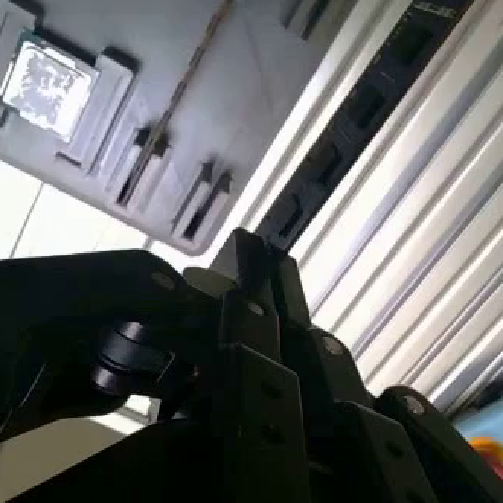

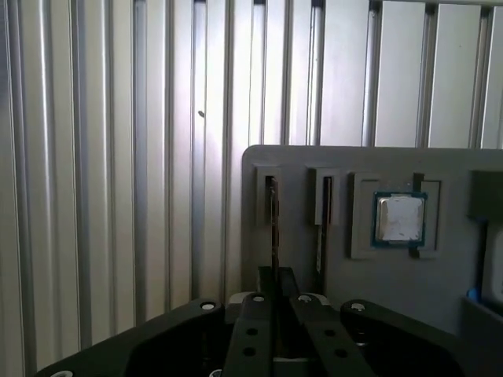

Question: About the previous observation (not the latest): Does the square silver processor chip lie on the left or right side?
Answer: Left

